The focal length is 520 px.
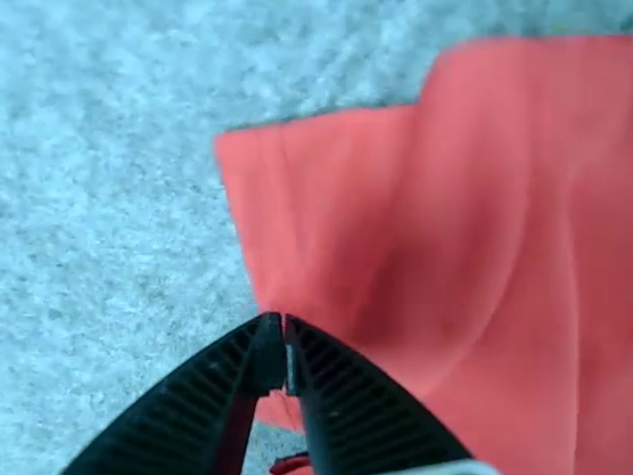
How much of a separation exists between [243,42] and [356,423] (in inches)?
3.62

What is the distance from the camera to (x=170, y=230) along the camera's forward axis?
0.154m

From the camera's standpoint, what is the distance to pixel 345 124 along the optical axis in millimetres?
135

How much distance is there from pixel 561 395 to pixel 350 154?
0.111m

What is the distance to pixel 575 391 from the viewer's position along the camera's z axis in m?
0.175

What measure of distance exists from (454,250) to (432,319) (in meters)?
0.024

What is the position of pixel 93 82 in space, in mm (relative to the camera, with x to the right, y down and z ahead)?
(-57, -40, 132)

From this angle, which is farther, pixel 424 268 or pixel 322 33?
pixel 424 268

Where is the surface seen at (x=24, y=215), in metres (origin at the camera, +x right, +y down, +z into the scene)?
(-0.086, -0.006, 0.151)

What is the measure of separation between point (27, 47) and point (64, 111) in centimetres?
1.7

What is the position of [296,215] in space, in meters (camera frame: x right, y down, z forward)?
(-0.006, -0.006, 0.146)

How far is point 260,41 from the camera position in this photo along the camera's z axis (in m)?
0.128

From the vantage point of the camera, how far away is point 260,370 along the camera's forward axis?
11.8 cm

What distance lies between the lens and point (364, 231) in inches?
5.82

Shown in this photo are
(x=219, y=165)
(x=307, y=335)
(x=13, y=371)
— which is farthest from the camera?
(x=13, y=371)

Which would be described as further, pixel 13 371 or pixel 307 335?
pixel 13 371

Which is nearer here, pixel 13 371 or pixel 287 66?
pixel 287 66

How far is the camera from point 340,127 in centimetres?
13.5

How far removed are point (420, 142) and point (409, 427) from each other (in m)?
0.074

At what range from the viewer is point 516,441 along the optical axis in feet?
0.609

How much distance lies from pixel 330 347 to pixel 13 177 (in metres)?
0.102

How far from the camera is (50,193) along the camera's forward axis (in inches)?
5.79

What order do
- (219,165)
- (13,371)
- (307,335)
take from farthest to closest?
1. (13,371)
2. (219,165)
3. (307,335)
